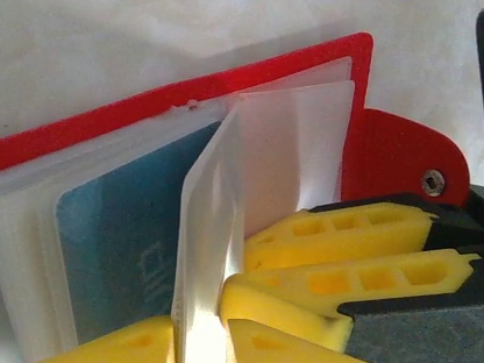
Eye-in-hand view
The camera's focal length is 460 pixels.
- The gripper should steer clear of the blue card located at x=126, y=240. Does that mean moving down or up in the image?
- down
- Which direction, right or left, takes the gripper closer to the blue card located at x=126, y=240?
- left
